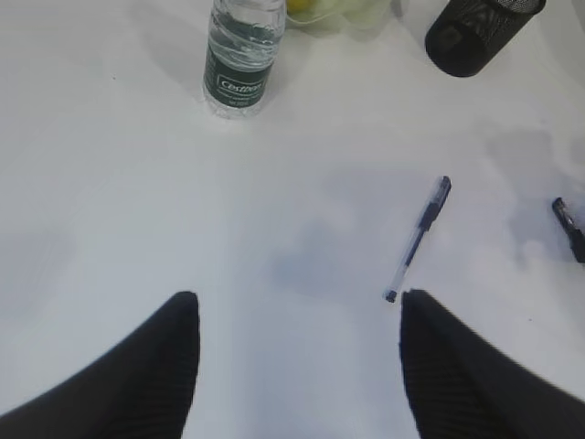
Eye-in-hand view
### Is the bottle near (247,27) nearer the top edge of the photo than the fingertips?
Yep

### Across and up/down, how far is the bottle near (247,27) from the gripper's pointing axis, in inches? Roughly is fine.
1 inch left / 3 inches up

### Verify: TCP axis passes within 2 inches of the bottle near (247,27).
Nope

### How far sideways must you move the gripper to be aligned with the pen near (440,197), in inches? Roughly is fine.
6 inches right

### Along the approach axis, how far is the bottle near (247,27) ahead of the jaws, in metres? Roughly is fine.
Approx. 0.26 metres

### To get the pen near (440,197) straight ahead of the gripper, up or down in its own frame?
Down

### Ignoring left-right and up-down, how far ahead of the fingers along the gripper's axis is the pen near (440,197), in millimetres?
Approx. 329 millimetres

